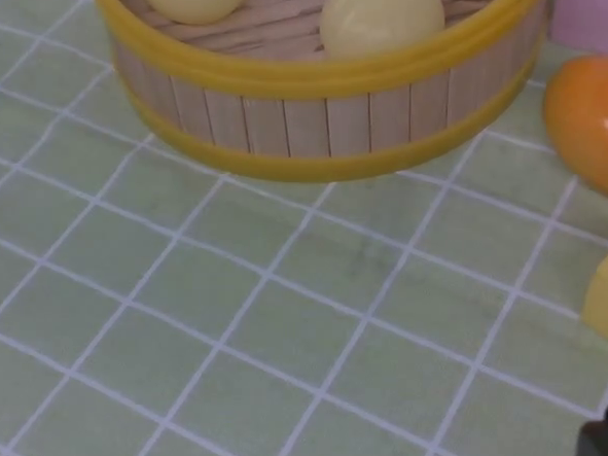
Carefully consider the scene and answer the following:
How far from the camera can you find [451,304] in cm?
38.3

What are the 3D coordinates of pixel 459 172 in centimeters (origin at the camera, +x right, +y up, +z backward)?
(7.0, 2.5, -42.7)

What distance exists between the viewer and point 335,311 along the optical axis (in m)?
0.39

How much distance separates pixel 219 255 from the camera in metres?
0.41

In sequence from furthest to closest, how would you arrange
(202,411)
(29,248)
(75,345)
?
1. (29,248)
2. (75,345)
3. (202,411)

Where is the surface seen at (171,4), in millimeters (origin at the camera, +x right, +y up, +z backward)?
(-64, 107, -450)

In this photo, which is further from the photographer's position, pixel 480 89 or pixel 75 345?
pixel 480 89

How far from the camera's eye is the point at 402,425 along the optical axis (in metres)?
0.35

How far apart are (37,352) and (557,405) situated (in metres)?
0.21

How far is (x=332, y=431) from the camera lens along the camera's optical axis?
35.2cm

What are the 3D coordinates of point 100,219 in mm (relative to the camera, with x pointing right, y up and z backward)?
(-94, 4, -427)

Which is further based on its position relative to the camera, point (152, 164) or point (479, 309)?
point (152, 164)

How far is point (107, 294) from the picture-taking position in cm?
40.0

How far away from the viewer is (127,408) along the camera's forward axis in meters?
0.36

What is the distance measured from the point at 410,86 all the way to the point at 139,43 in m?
0.12

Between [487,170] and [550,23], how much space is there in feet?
0.31

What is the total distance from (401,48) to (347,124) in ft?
0.13

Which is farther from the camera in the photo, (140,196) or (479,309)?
(140,196)

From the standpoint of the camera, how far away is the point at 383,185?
0.43 metres

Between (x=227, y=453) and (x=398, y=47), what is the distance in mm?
175

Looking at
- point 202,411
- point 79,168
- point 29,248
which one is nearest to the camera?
point 202,411

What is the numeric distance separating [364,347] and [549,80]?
0.478 feet

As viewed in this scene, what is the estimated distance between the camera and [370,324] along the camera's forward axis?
38.1 centimetres
